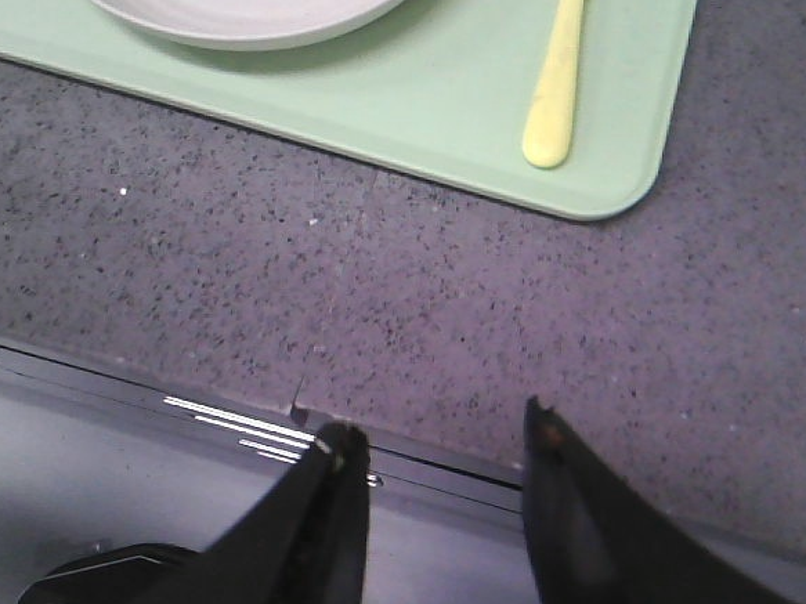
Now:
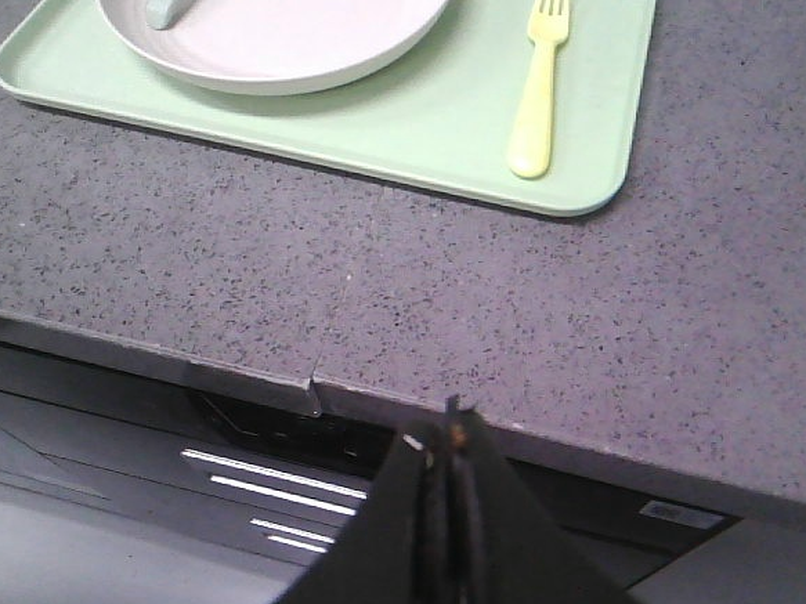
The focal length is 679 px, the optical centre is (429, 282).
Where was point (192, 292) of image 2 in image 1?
[158, 296]
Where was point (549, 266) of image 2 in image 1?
[562, 277]
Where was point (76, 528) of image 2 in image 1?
[66, 426]
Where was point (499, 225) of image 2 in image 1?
[508, 225]
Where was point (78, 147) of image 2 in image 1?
[18, 104]
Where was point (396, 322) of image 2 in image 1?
[388, 341]
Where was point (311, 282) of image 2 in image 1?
[293, 289]
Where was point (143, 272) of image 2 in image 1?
[101, 270]
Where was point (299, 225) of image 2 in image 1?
[279, 217]
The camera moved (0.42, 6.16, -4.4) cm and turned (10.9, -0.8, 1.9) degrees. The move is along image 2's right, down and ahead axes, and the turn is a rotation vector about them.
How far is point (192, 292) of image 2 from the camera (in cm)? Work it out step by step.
In image 1: (158, 296)
Lens distortion: small
Corrected for the turn = (158, 296) rotated by (-10.9, 0.8, -1.9) degrees = (165, 436)
Shift in y = 436 − 292 = 144 px
Pixels from centre = 436 − 282 = 154 px
Depth = (focal length × move down − pixels from centre × move ahead) ÷ shift = (679 × 6.16 − 154 × (-4.4)) ÷ 144 = (4182.64 − (-677.6)) ÷ 144 = 4860.24 ÷ 144 = 33.8 cm
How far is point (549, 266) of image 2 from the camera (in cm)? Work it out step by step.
In image 1: (562, 277)
Lens distortion: small
Corrected for the turn = (562, 277) rotated by (-10.9, 0.8, -1.9) degrees = (576, 403)
Shift in y = 403 − 266 = 137 px
Pixels from centre = 403 − 282 = 121 px
Depth = (focal length × move down − pixels from centre × move ahead) ÷ shift = (679 × 6.16 − 121 × (-4.4)) ÷ 137 = (4182.64 − (-532.4)) ÷ 137 = 4715.04 ÷ 137 = 34.4 cm
